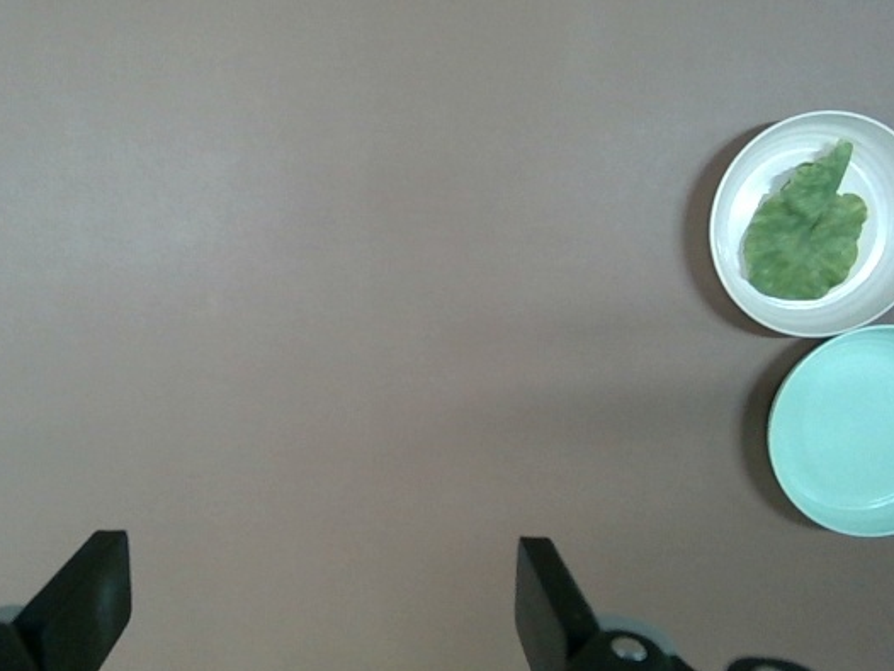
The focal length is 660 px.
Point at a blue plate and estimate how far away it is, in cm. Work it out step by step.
Position in the image: (838, 410)
Endpoints: (836, 337), (836, 530)
Size in pixels = 530 - 337 = 193 px
Physical size: about 18.3 cm
Distance = focal length * physical size / size in pixels = 660 * 18.3 / 193 = 62.6 cm
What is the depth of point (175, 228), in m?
0.603
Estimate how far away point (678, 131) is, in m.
0.591
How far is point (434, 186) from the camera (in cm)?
59.7
